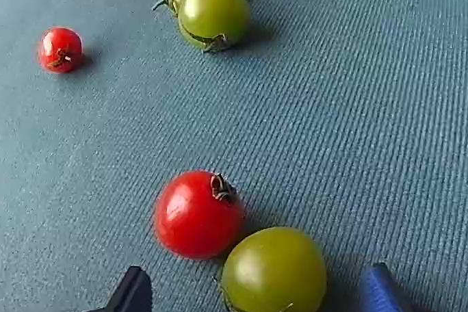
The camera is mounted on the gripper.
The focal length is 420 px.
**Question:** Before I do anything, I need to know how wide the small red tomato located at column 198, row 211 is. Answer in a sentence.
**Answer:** The small red tomato located at column 198, row 211 is approximately 1.1 inches in width.

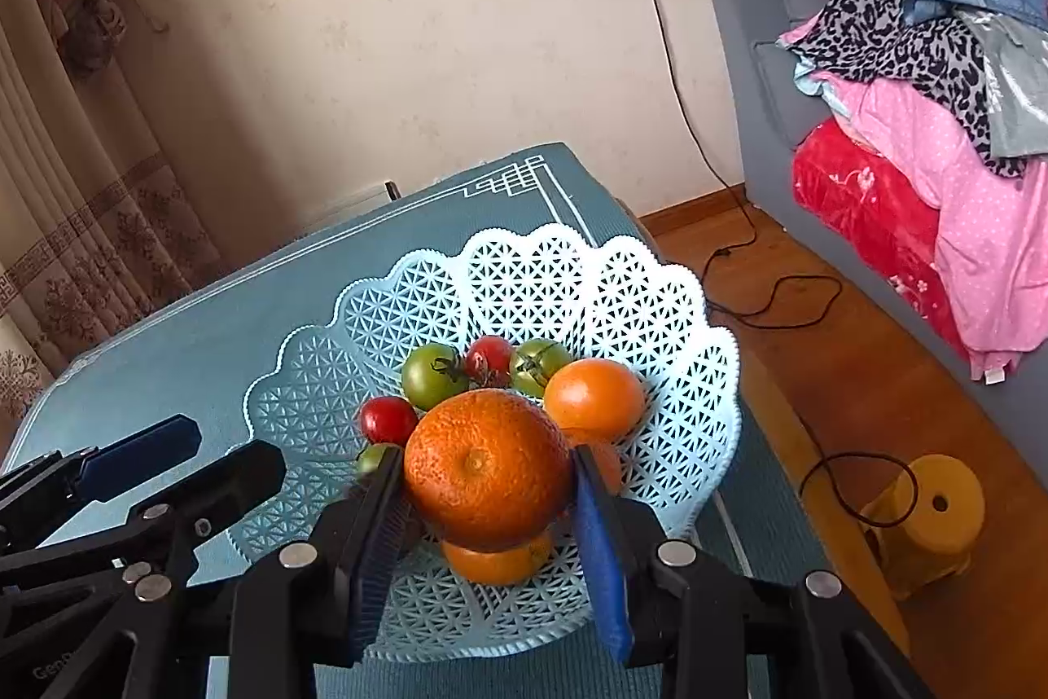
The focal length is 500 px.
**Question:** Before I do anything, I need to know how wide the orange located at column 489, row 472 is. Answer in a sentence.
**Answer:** The orange located at column 489, row 472 is approximately 1.3 inches in width.

